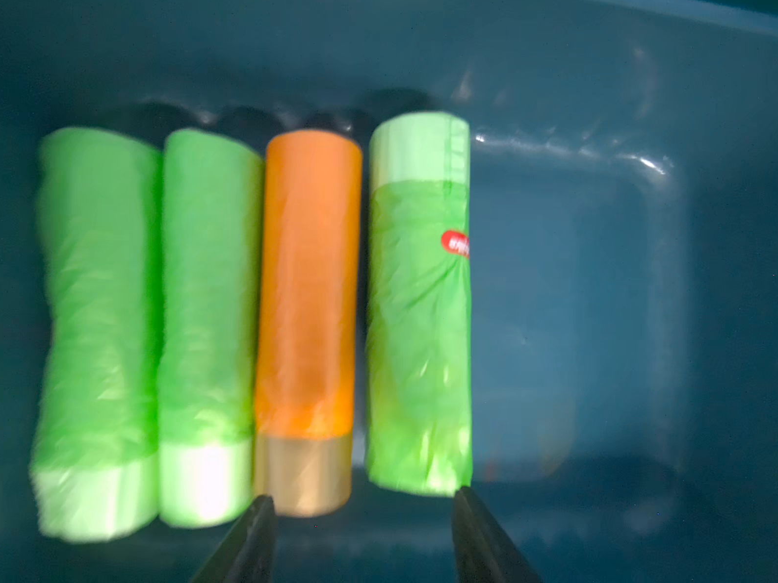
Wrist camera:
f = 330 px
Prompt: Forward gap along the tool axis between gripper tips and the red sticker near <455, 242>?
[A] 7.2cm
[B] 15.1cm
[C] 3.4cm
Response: A

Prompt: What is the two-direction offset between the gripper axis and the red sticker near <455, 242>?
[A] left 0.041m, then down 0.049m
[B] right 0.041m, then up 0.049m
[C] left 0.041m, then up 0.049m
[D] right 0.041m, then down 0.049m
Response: B

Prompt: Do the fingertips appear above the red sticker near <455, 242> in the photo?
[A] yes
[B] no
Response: B

